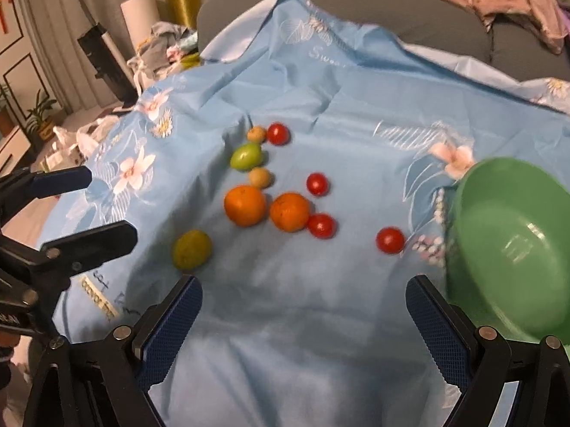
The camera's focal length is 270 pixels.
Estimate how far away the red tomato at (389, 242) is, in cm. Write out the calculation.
True size ≈ 2.6 cm
Endpoints: (386, 253), (394, 227)
Size in pixels = √((394 - 386)² + (253 - 227)²) = 27 px
Distance from the camera = focal length · true size / size in pixels = 270 · 2.6 / 27 = 26.0 cm
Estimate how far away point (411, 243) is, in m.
0.250
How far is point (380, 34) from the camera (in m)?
0.459
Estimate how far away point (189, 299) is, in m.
0.096
